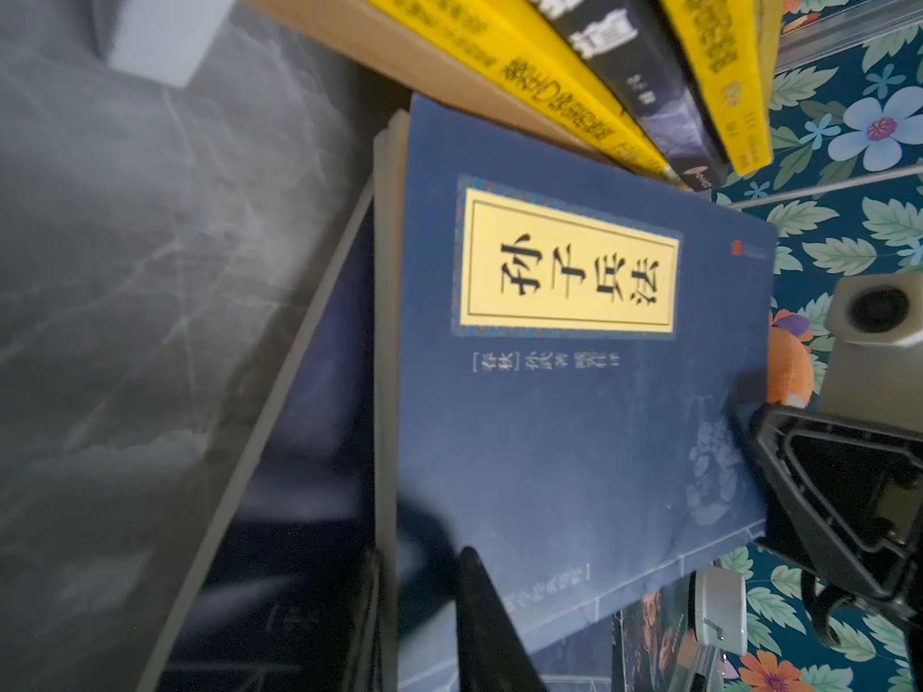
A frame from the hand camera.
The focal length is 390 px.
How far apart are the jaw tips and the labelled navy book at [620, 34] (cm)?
12.2
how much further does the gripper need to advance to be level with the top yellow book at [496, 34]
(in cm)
2.7
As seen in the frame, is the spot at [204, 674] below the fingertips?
yes
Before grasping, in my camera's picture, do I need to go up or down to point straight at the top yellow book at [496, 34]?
up
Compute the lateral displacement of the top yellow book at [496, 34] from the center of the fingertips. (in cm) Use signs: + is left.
-1.6
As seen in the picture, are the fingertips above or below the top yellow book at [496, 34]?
below
